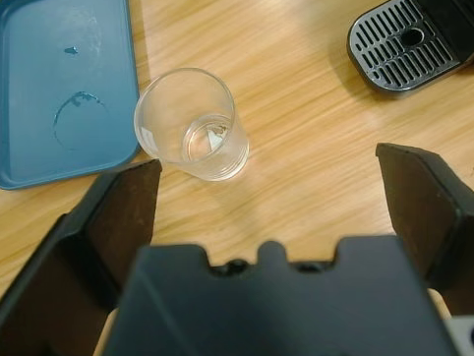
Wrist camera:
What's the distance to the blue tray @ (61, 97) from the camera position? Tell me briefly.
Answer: It's 308 millimeters away.
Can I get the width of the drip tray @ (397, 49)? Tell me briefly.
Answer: Somewhere near 75 millimeters.
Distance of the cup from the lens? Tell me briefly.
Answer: 287 millimeters from the camera.
